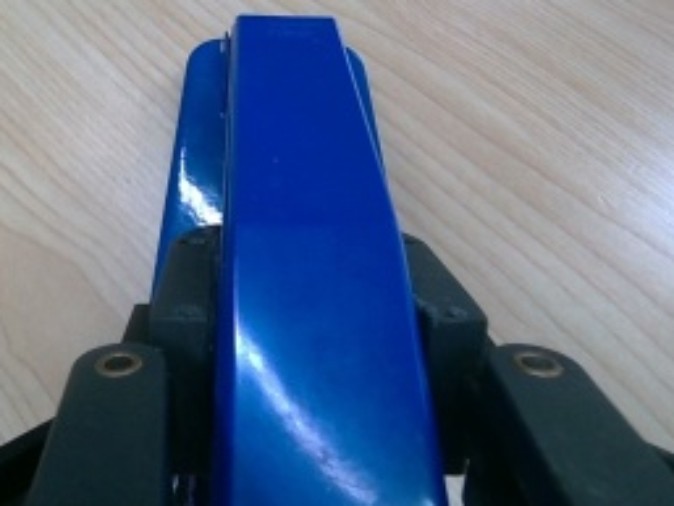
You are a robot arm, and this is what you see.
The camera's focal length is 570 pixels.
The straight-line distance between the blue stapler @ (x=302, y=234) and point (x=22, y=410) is 0.076 metres.
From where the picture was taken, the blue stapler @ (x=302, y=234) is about 0.081 metres away.
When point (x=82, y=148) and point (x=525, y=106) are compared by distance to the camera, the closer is point (x=82, y=148).
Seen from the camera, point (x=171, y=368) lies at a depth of 0.073 metres.
